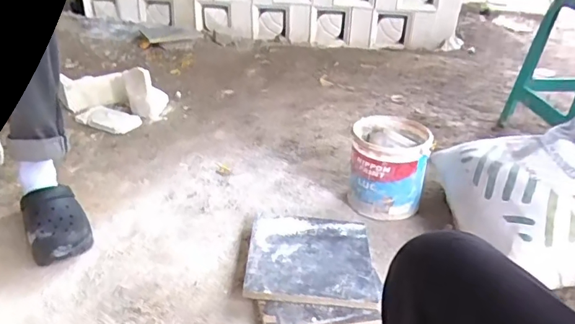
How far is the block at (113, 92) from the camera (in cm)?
148.5
